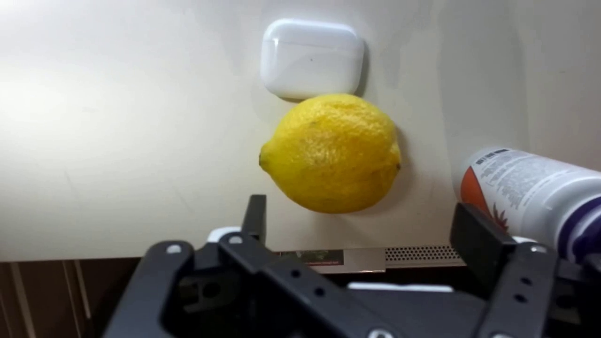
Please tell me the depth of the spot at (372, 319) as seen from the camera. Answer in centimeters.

Approx. 7.3 cm

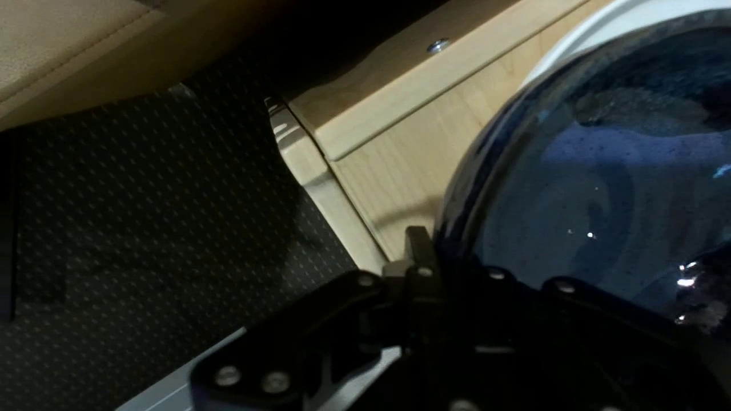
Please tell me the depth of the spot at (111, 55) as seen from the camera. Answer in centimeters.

Approx. 23.1 cm

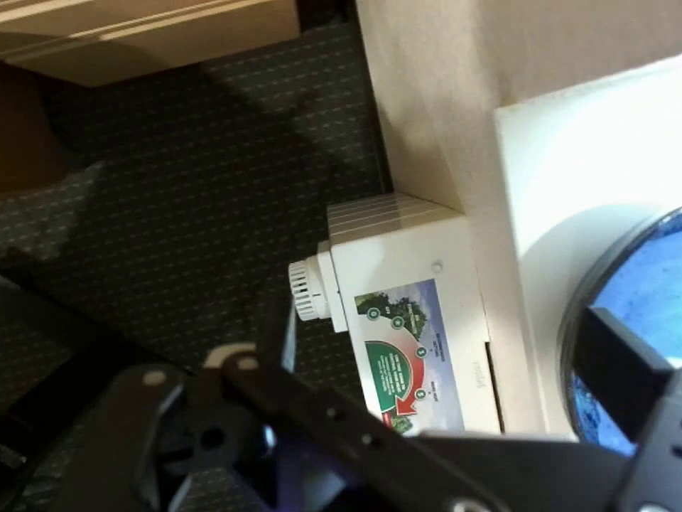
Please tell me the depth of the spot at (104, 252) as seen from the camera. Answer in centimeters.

Approx. 110.4 cm

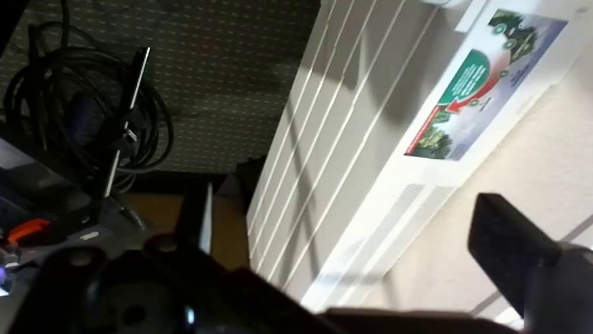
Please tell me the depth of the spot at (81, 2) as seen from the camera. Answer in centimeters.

Approx. 105.3 cm

